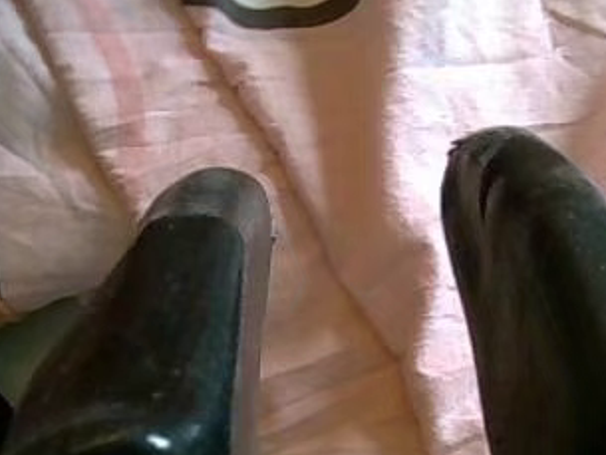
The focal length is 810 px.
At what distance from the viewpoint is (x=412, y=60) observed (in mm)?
275

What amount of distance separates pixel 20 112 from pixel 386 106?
0.122 m

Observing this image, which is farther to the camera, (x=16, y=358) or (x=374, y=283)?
(x=16, y=358)

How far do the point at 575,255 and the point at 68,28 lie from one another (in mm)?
245

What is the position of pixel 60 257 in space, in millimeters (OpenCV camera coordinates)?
(-82, 11, 271)

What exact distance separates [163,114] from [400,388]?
0.122m

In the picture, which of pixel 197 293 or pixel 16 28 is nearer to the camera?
pixel 197 293

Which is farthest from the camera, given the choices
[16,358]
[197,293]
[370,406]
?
[16,358]

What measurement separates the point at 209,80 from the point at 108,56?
0.114 feet

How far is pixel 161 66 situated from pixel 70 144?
4.1cm

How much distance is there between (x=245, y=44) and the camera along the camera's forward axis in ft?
0.938

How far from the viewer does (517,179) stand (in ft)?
0.265

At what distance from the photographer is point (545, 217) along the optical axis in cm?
7.4

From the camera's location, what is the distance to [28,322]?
0.955 feet

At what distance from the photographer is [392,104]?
0.268 meters

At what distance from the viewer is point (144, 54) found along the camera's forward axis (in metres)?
0.282

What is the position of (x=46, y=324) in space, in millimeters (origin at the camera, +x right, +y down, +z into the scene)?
(-94, 36, 291)

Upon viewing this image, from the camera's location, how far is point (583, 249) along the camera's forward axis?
6.9 cm

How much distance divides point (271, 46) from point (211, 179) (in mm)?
202

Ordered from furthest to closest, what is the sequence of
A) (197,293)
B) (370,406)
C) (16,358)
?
(16,358), (370,406), (197,293)

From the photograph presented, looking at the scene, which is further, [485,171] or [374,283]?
[374,283]

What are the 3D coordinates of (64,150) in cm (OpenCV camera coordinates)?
(-8.0, -2.5, 27.2)

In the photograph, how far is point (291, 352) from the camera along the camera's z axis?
0.258 m
